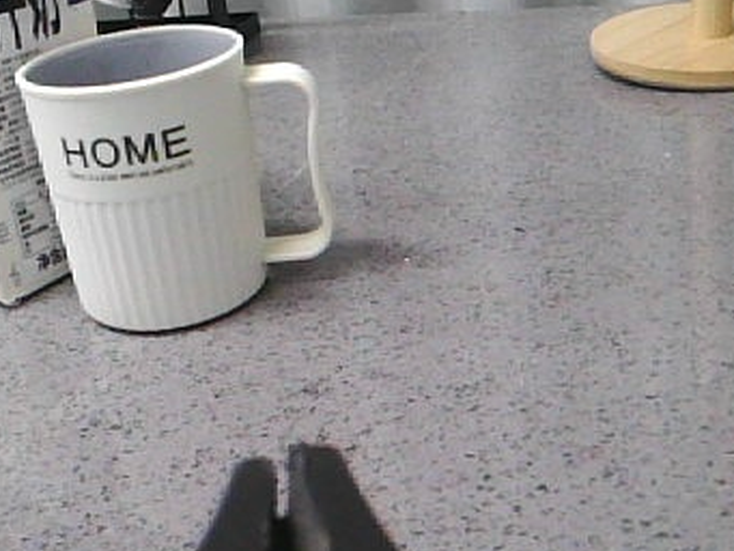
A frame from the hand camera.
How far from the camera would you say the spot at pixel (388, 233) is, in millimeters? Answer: 449mm
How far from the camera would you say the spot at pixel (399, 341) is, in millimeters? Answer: 370mm
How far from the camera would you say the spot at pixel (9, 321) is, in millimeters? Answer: 410mm
